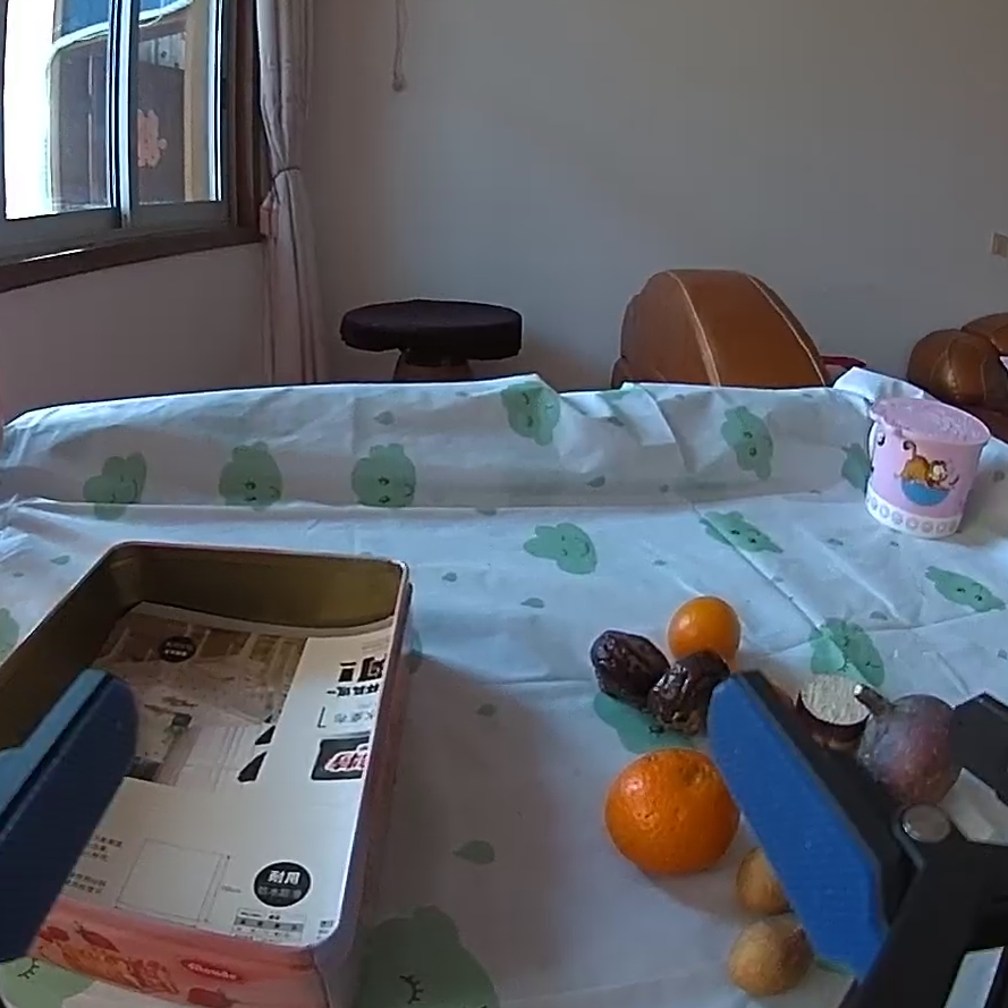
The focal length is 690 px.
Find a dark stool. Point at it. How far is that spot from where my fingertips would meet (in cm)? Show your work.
Where the fingertips would meet: pixel (419, 660), depth ~ 13.1 cm
Dark stool: pixel (437, 336), depth ~ 211.1 cm
Forward = object depth - fingertip depth = 211.1 - 13.1 = 198.0 cm
Right of the fingertips ~ 5.1 cm
Down from the fingertips ~ -47.7 cm
Distance = sqrt(forward**2 + right**2 + down**2) = sqrt(198.0**2 + 5.1**2 + (-47.7)**2) = 203.7 cm
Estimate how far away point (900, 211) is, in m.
2.07
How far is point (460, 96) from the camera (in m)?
2.32
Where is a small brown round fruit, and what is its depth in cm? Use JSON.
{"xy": [770, 955], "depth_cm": 14.5}
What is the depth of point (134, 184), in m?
1.70
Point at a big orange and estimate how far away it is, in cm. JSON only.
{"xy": [669, 812], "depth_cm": 19.1}
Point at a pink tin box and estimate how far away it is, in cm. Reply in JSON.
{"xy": [222, 878], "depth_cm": 19.7}
